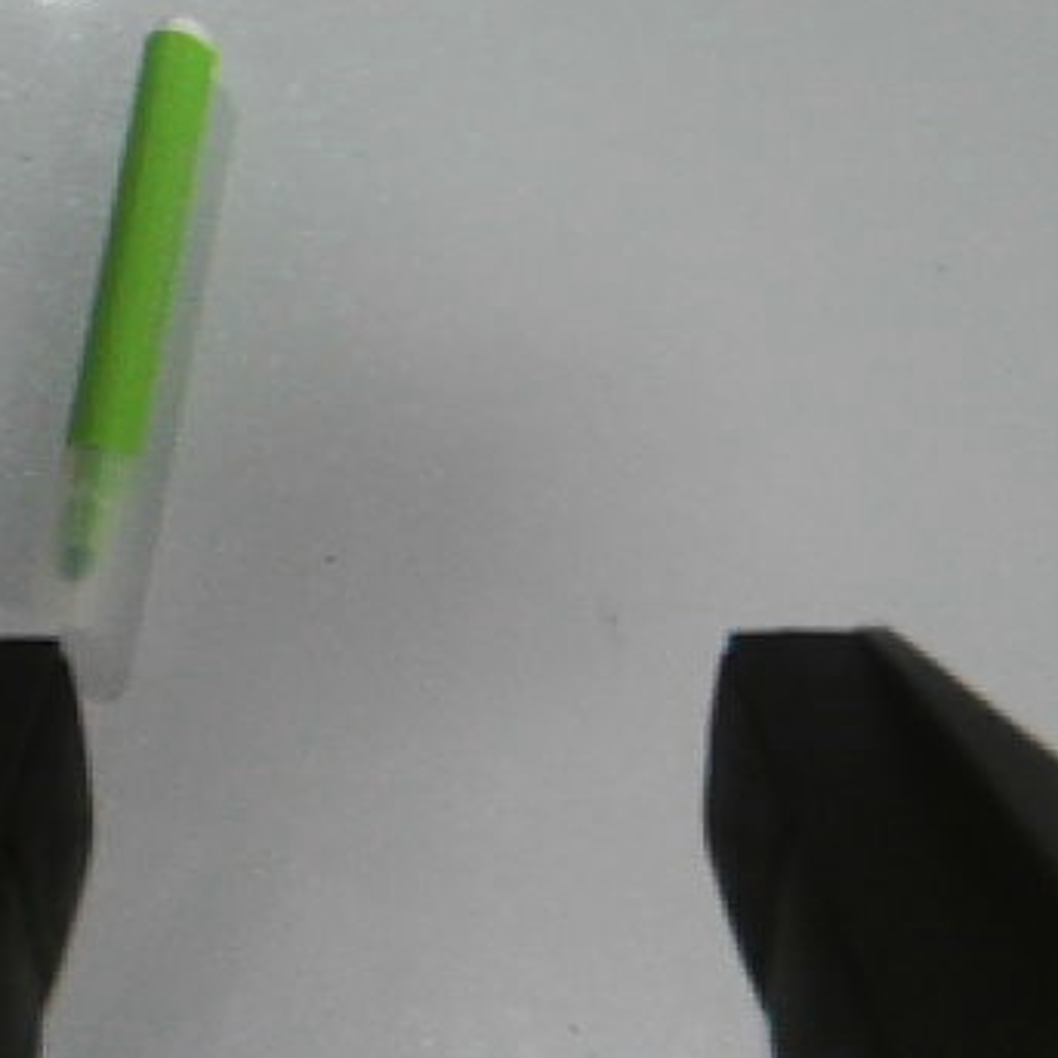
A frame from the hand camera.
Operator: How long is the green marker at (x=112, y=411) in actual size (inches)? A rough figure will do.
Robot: 5 in
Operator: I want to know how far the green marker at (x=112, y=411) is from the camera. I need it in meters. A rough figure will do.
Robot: 0.31 m
